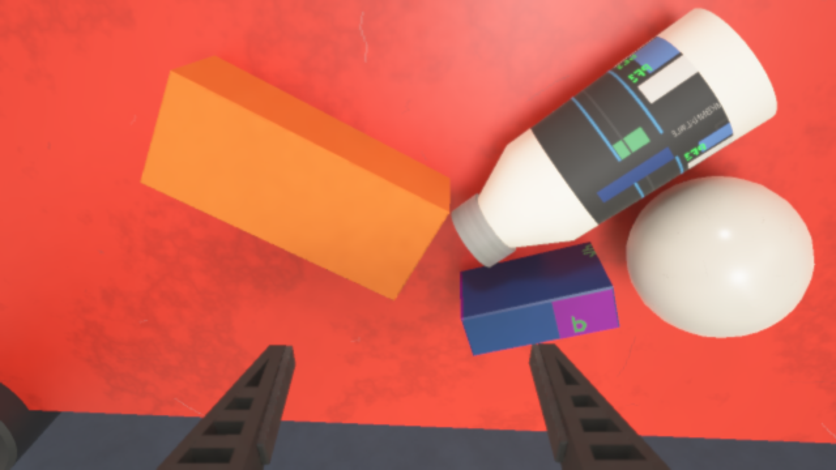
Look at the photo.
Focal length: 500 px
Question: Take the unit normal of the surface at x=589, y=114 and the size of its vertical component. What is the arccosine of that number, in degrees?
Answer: 58

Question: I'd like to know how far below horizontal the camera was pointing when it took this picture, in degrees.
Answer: 62

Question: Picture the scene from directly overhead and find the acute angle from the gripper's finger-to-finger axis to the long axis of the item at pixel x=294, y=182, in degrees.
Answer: 27

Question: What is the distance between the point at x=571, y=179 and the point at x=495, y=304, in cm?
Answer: 7.0

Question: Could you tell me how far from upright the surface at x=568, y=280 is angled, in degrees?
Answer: 0

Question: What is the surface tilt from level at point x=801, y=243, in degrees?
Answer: 51

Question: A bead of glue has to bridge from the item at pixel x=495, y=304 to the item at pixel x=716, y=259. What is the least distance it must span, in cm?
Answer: 0.9

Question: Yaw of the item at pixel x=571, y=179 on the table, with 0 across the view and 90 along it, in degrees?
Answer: 40

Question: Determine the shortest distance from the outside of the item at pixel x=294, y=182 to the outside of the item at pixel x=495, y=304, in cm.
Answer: 3.0

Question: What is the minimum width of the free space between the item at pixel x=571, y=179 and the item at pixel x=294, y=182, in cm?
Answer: 0.4

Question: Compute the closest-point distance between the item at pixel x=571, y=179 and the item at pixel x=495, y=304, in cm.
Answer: 1.6

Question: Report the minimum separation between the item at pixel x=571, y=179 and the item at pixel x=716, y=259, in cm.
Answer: 0.7

